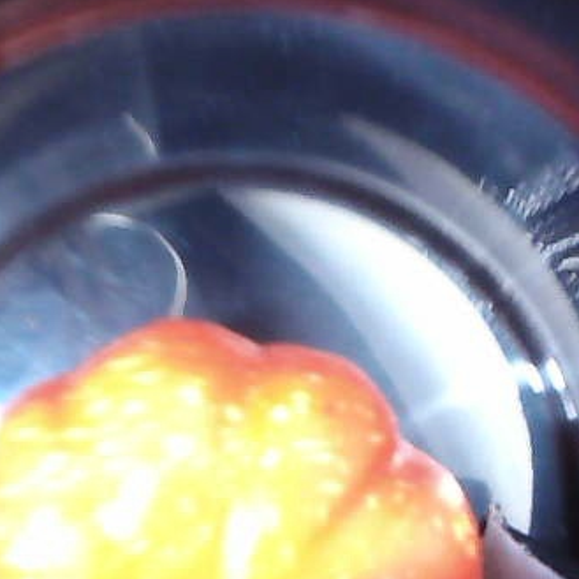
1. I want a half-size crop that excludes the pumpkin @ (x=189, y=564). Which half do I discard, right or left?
left
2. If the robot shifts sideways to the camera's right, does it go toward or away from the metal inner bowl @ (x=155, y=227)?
away from
